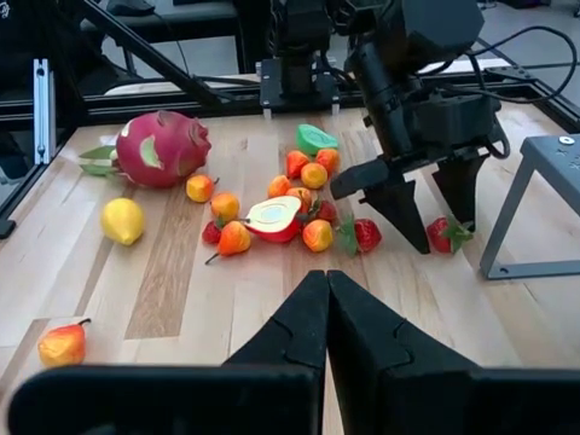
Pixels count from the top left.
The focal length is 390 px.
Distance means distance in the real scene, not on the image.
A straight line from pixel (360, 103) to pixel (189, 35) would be 54.3 centimeters long.
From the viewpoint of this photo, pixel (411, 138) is 35.7 centimeters away.
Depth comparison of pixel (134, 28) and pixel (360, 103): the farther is pixel (134, 28).
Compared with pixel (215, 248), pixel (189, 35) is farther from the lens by 54.7 centimeters.
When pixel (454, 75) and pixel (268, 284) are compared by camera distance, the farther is pixel (454, 75).
